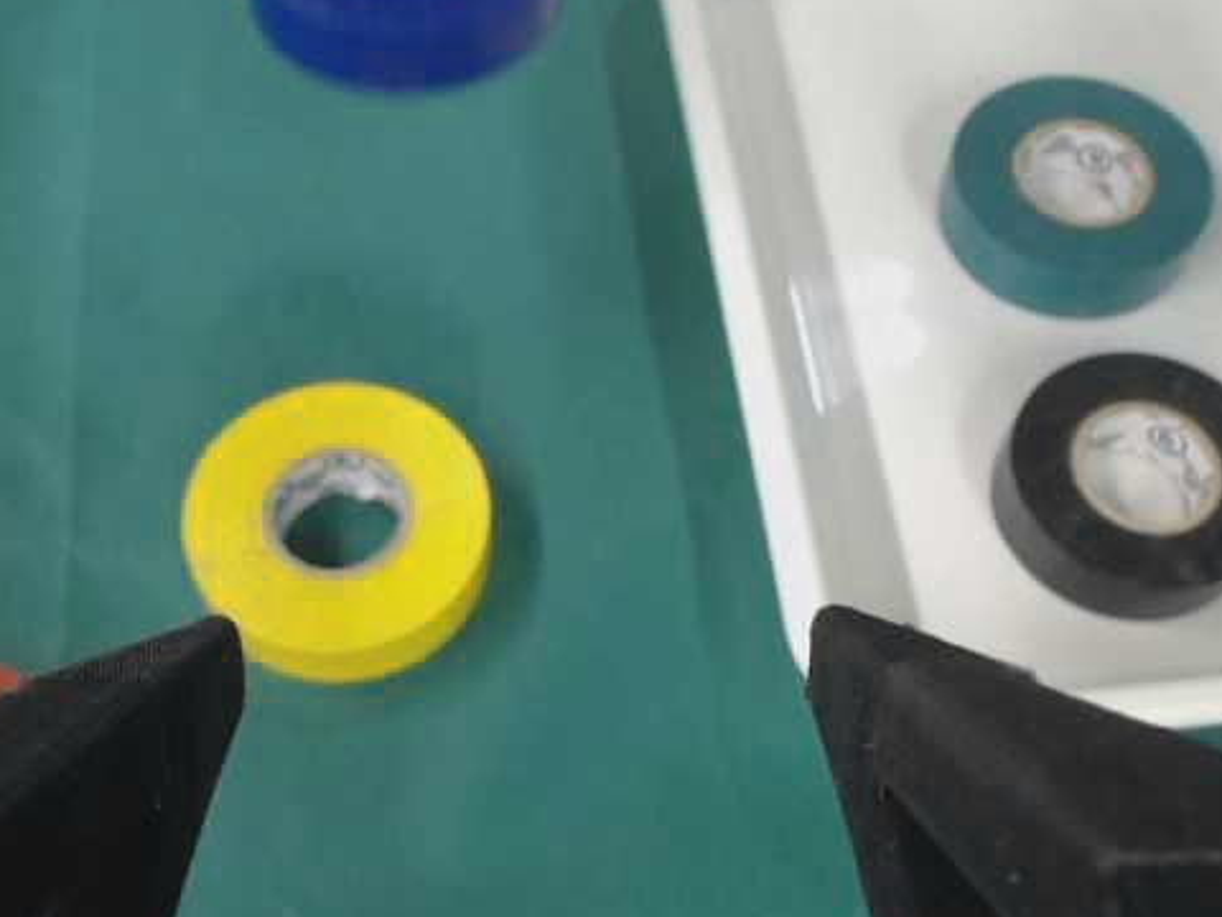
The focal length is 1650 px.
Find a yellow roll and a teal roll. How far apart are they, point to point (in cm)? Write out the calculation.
Yellow roll: pixel (334, 439), depth ≈ 40.3 cm
Teal roll: pixel (1075, 199), depth ≈ 44.1 cm
Difference in the image plane ≈ 20.4 cm
Depth difference = 44.1 - 40.3 = 3.8 cm
Total distance = √(difference in the image plane² + depth difference²) = √(20.4² + 3.8²) = 20.8 cm
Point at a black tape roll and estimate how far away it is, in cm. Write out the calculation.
Pixel: (1139, 477)
Opposite edges: (1081, 605), (1197, 372)
Span in pixels = √((1197 - 1081)² + (605 - 372)²) = 260 px
Real span ≈ 6.6 cm
Depth = focal length · real span / span in pixels = 1650 · 6.6 / 260 = 41.9 cm
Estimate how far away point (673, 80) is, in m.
0.477
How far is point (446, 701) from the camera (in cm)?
38.9
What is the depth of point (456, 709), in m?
0.388
